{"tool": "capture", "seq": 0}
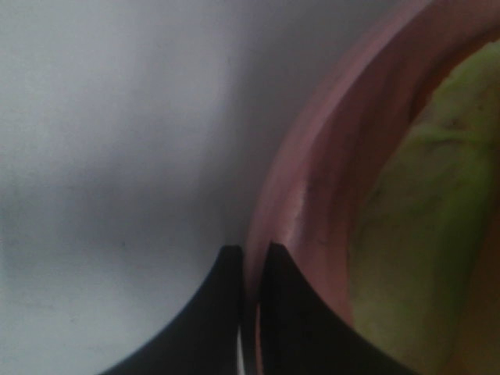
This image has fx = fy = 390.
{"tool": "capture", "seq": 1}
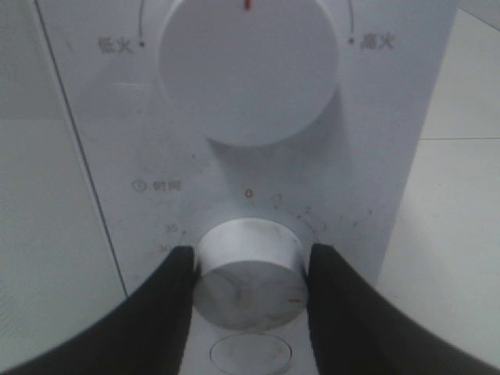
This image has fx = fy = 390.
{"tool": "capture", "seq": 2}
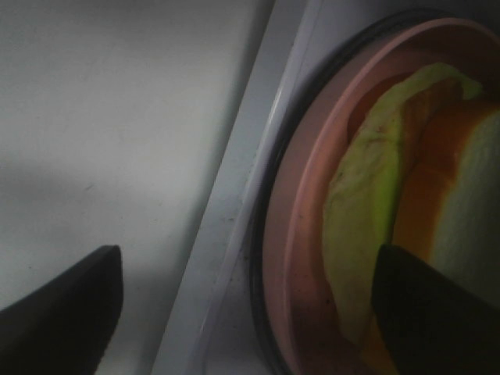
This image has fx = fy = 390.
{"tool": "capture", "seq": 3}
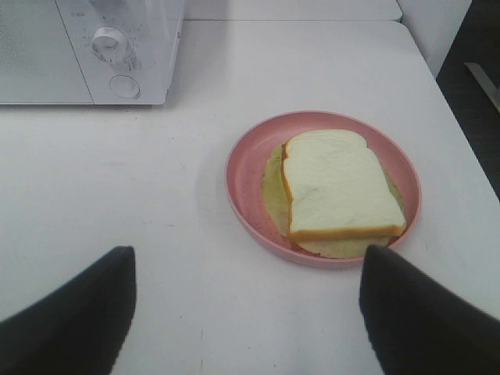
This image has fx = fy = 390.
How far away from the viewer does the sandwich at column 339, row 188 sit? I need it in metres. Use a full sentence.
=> In camera coordinates, the sandwich at column 339, row 188 has a depth of 0.381 m.
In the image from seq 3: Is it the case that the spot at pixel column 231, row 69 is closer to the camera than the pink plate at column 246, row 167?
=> No.
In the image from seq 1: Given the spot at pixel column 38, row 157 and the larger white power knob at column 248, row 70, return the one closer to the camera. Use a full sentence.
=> Checking the spot at pixel column 38, row 157 against the larger white power knob at column 248, row 70, the one with less depth is the larger white power knob at column 248, row 70.
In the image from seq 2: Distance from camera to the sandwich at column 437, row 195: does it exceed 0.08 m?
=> Yes.
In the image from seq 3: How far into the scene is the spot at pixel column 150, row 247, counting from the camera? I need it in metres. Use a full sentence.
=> The camera sees the spot at pixel column 150, row 247 at a depth of 0.395 m.
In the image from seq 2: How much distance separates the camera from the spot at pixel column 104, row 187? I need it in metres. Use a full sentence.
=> The spot at pixel column 104, row 187 lies at roughly 0.189 m from the camera.
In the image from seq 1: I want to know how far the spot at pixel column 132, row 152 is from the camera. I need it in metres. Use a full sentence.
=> The camera depth at the spot at pixel column 132, row 152 is 0.114 m.
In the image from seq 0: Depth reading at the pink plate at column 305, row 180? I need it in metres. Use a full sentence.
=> In camera coordinates, the pink plate at column 305, row 180 has a depth of 0.117 m.
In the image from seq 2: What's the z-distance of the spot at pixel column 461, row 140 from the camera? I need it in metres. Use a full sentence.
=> The depth of the spot at pixel column 461, row 140 is 0.185 m.
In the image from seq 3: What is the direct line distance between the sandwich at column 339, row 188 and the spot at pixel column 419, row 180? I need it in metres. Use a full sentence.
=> The direct distance between the sandwich at column 339, row 188 and the spot at pixel column 419, row 180 works out to 0.097 m.
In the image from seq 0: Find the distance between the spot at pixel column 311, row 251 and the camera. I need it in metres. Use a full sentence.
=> The spot at pixel column 311, row 251 has a depth from the camera of 0.123 m.
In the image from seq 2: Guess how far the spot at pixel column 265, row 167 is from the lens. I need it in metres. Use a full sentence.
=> Seen from the camera, the spot at pixel column 265, row 167 lies at a depth of 0.184 m.
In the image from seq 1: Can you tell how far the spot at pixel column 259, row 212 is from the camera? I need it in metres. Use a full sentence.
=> Measured from the camera, the spot at pixel column 259, row 212 is 0.123 m away.
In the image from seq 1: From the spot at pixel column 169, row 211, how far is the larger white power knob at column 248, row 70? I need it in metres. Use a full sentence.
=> Measured in 3D, the distance from the spot at pixel column 169, row 211 to the larger white power knob at column 248, row 70 is 0.062 m.
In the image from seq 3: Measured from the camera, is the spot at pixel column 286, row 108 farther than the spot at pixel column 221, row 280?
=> Yes.
